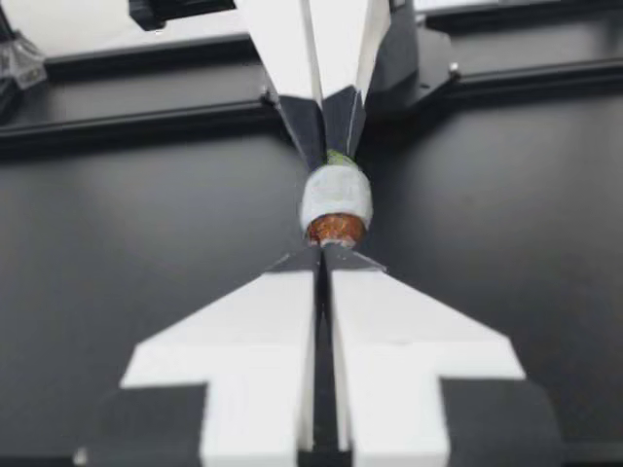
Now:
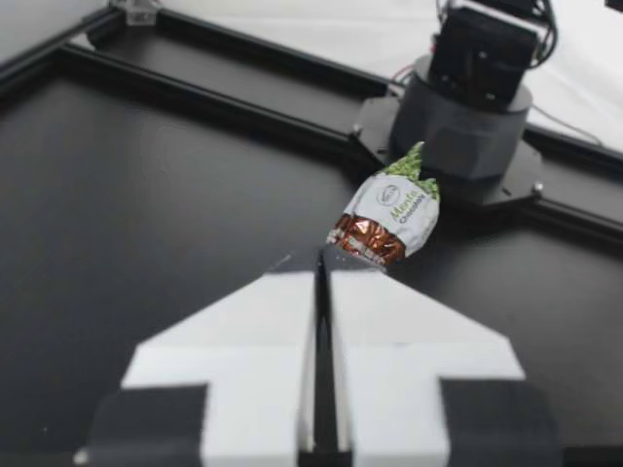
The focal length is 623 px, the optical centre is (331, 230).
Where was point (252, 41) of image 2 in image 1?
[143, 51]
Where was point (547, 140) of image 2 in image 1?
[449, 18]
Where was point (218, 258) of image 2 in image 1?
[186, 265]
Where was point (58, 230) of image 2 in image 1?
[35, 304]
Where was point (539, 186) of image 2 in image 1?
[454, 66]
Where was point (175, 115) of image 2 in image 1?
[99, 153]
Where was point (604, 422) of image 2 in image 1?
[582, 256]
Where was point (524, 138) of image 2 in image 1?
[427, 26]
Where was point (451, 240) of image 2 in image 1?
[391, 154]
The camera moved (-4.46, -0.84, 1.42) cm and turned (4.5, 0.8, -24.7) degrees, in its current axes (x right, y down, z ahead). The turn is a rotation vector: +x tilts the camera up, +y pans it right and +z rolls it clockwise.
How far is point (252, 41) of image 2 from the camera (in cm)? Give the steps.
In image 1: (143, 51)
Lens distortion: small
With the camera's turn undone = (143, 51) rotated by (-4.5, -0.8, 24.7) degrees = (218, 39)
Shift in x = 218 − 252 = -34 px
Pixels from centre = 218 − 331 = -113 px
Depth = (focal length × move right − pixels from centre × move ahead) / shift = (623 × (-4.46) − (-113) × 1.42) / (-34) = (-2778.58 − (-160.46)) / (-34) = -2618.12 / (-34) = 77.0 cm
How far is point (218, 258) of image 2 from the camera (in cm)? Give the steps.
In image 1: (186, 265)
Lens distortion: small
With the camera's turn undone = (186, 265) rotated by (-4.5, -0.8, 24.7) degrees = (165, 247)
Shift in x = 165 − 218 = -53 px
Pixels from centre = 165 − 331 = -166 px
Depth = (focal length × move right − pixels from centre × move ahead) / shift = (623 × (-4.46) − (-166) × 1.42) / (-53) = (-2778.58 − (-235.72)) / (-53) = -2542.86 / (-53) = 48.0 cm
